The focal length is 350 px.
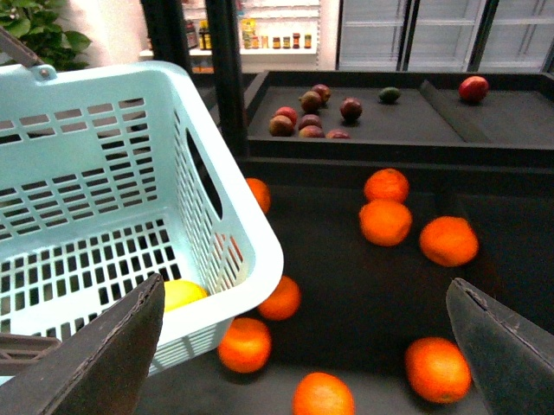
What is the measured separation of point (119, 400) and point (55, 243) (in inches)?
16.41

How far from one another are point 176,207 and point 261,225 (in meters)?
0.254

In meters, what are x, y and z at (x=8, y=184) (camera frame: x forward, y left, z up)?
(0.355, 0.280, 0.028)

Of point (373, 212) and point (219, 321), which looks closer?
point (219, 321)

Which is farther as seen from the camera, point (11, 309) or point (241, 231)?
point (11, 309)

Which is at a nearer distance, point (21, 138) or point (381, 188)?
point (21, 138)

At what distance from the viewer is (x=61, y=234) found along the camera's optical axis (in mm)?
418

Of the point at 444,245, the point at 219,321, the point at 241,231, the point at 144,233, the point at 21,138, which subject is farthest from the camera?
the point at 444,245

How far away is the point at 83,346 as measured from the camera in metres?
0.069

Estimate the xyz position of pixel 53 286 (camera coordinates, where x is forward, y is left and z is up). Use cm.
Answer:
(38.4, 25.3, -8.5)

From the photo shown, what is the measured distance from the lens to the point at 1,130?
1.054ft

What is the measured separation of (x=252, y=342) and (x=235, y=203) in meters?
0.262

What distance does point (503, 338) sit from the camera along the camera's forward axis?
0.255ft

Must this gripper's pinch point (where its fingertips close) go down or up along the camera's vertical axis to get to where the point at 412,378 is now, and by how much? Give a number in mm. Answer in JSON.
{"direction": "down", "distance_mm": 185}

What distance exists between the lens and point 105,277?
39.4 cm

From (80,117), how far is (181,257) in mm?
186

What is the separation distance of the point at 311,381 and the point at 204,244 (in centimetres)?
20.6

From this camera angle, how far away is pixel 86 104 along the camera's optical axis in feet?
1.109

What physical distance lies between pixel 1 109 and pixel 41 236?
0.526ft

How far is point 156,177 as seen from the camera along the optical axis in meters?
0.426

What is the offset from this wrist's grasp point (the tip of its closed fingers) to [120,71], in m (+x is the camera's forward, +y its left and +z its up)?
(0.240, 0.164, 0.162)

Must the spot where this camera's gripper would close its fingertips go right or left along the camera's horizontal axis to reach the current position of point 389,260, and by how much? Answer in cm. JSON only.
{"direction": "right", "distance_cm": 20.4}

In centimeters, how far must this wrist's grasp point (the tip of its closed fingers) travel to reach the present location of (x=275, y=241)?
12.5

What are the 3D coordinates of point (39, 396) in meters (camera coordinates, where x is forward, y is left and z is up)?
(0.058, 0.041, -0.032)

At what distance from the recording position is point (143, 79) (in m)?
0.349

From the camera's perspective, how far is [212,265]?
37.1cm

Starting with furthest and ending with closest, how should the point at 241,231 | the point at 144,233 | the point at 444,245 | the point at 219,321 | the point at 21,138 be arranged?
the point at 444,245 > the point at 144,233 > the point at 21,138 > the point at 241,231 > the point at 219,321
